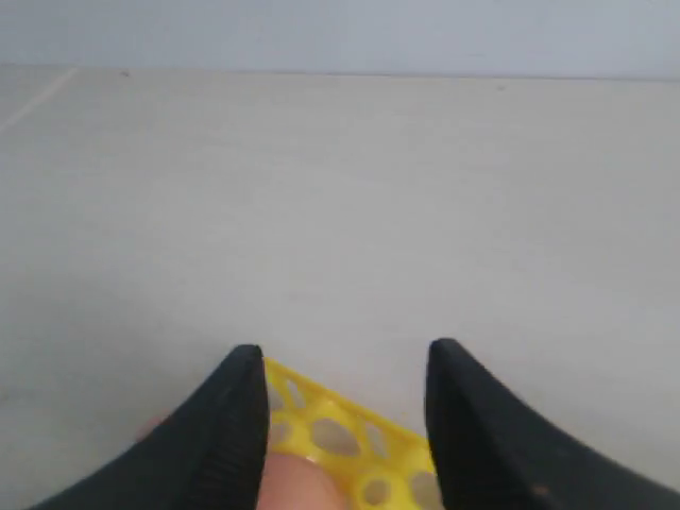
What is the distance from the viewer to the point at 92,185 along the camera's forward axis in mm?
488

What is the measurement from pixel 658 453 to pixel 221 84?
47.1cm

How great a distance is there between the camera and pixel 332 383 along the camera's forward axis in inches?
10.60

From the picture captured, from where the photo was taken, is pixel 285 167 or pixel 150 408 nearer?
pixel 150 408

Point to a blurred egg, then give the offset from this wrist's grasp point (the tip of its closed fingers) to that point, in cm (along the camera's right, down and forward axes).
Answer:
(303, 482), offset (-1.3, 4.8, 5.4)

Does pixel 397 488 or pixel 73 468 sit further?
pixel 73 468

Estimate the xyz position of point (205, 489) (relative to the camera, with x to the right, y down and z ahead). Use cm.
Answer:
(-2.0, 3.8, 7.9)

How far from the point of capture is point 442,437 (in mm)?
112

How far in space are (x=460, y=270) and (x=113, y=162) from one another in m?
0.37

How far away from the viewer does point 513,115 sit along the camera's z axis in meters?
0.35

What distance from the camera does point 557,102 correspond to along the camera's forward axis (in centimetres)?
34.3

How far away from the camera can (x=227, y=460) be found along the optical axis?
0.303 ft

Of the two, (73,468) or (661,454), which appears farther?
(73,468)

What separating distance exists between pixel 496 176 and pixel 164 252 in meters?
0.24

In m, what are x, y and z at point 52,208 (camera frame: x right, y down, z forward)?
(-0.262, -0.024, 0.485)

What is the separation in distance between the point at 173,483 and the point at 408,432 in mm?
153

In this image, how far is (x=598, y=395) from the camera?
22.4 centimetres

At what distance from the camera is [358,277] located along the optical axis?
0.31m

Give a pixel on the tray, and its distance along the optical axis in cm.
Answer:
(351, 430), 22.3 cm
